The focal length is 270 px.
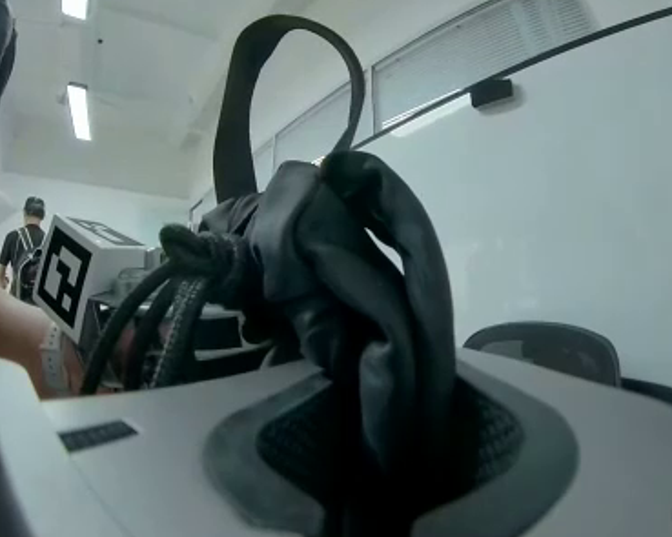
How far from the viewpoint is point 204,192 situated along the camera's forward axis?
3732mm

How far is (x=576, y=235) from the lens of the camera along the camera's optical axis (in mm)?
424

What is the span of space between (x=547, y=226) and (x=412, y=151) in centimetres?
45.8

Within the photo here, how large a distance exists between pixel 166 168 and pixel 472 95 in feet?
16.183

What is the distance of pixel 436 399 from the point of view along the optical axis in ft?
0.268

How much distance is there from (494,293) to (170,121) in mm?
4569

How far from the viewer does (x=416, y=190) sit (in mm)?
761

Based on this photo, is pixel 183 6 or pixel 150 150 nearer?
pixel 183 6

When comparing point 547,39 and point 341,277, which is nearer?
point 341,277

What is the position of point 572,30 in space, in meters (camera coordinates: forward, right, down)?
(0.528, 0.846, -0.859)

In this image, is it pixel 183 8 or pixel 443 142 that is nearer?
pixel 443 142

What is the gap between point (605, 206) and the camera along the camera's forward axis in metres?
0.369

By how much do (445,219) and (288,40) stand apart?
2492mm

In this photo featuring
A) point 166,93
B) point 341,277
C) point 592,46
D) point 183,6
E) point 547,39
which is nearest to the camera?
point 341,277

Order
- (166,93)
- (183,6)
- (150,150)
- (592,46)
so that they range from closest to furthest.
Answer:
(592,46) < (183,6) < (166,93) < (150,150)

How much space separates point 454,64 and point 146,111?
4086 mm

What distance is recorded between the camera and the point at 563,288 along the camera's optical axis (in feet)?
1.495

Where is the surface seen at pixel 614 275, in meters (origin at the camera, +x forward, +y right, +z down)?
(0.369, 0.525, 0.041)

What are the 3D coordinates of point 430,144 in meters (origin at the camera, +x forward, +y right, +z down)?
(0.705, 0.268, -0.356)

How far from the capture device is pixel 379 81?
4.247 ft

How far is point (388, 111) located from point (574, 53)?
3.372 feet

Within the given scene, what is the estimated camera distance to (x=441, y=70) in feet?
3.288

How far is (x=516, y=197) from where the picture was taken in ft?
1.715
